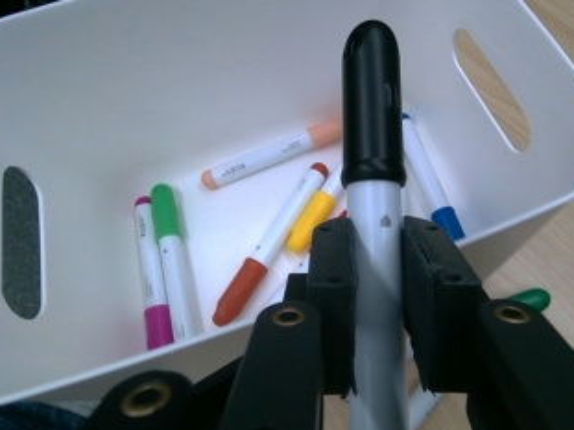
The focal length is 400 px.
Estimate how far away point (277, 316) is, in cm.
7.3
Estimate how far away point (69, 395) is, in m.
0.131
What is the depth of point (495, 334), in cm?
6.6
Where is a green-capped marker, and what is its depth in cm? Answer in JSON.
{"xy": [163, 200], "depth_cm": 28.7}
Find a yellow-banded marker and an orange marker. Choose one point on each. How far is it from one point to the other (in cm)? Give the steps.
Yellow-banded marker: pixel (325, 198), depth ≈ 28.5 cm
Orange marker: pixel (231, 303), depth ≈ 25.9 cm
Difference in the image plane ≈ 9.2 cm
Depth difference = 28.5 − 25.9 = 2.6 cm
Distance = √(difference in the image plane² + depth difference²) = √(9.2² + 2.6²) = 9.6 cm
